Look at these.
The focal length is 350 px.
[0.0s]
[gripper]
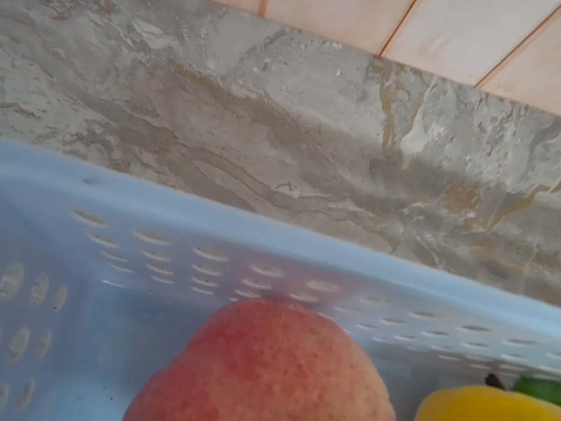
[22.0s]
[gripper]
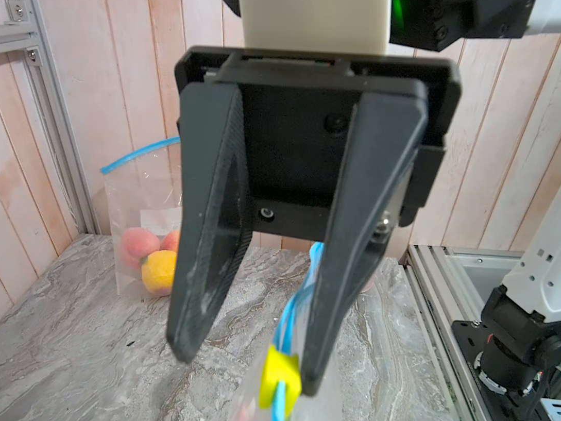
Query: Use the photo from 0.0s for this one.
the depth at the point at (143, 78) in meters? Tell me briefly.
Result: 0.169 m or so.
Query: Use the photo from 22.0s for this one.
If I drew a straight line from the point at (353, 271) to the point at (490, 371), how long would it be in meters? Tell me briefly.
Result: Around 0.482 m, point to point.
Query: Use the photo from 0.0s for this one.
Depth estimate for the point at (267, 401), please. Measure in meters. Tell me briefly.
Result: Looks like 0.074 m.
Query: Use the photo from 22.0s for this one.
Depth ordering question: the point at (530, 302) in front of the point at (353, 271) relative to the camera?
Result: No
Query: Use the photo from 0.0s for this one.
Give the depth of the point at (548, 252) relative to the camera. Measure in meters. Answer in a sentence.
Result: The depth is 0.198 m.
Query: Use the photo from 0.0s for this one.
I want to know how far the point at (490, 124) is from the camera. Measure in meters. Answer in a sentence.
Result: Its depth is about 0.217 m.
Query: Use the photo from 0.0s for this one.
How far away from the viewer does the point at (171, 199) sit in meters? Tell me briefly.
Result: Close to 0.073 m.
